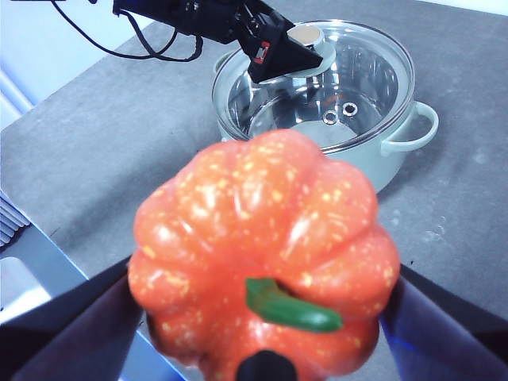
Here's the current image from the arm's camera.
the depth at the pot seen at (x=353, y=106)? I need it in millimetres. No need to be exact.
513 mm, roughly.
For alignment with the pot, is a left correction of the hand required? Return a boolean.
false
